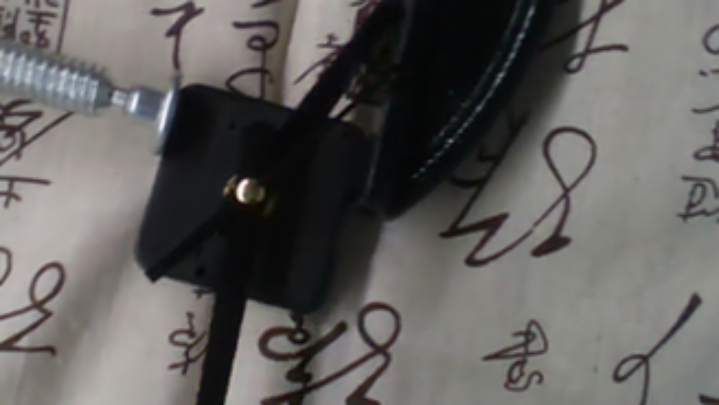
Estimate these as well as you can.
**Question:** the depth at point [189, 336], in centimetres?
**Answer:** It's 27.8 centimetres away.

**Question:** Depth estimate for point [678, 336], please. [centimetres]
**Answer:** 29.4 centimetres, roughly.

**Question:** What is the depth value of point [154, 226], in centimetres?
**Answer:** Roughly 26.4 centimetres from the viewpoint.

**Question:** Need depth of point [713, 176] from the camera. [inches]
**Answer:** Close to 11.7 inches.

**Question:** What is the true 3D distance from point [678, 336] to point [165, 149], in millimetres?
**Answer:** ~155 millimetres

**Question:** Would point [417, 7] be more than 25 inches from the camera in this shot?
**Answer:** nope

